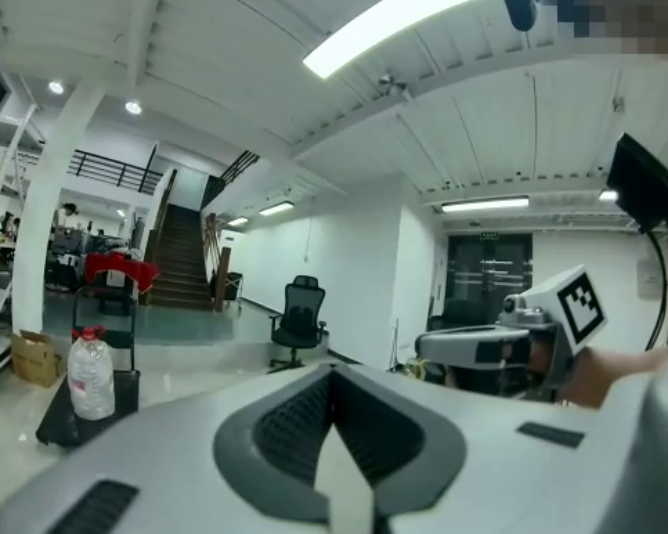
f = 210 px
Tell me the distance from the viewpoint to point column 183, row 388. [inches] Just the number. 59.4
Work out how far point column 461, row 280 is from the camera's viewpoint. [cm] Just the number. 433.5
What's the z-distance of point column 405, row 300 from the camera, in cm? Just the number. 289.8
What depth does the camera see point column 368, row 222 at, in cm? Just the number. 308.0
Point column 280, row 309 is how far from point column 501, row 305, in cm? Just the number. 469.8
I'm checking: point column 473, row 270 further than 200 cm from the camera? yes
